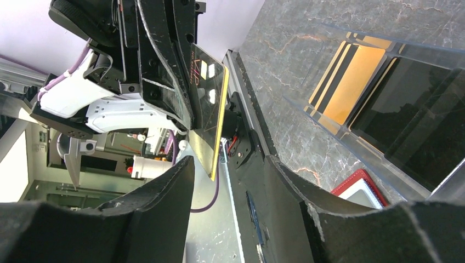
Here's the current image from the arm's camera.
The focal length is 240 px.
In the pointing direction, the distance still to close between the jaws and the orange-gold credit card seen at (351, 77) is 13.1 centimeters.
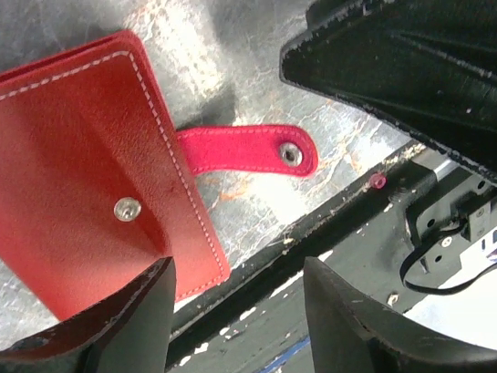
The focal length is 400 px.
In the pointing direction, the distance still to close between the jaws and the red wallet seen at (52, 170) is 1.1 centimeters.
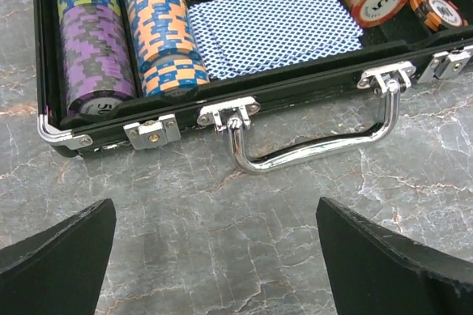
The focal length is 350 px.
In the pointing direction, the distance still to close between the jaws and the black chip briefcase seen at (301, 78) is 8.1 centimeters.
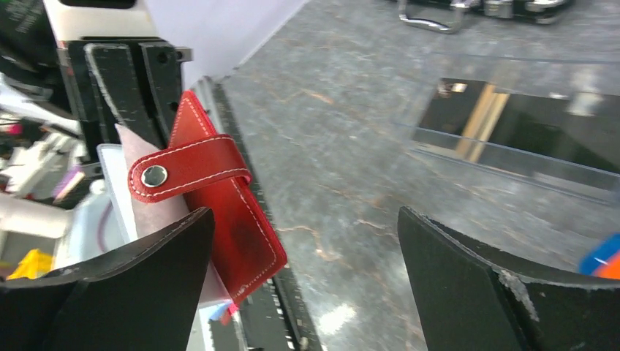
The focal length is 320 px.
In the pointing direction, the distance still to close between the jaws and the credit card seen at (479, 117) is 17.7 centimeters.
